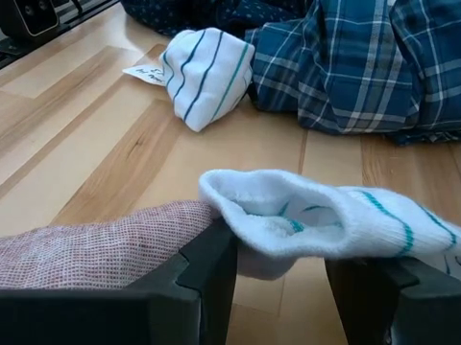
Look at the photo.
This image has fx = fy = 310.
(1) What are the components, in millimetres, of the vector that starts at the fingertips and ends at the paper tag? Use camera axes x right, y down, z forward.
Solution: (-105, -114, 182)
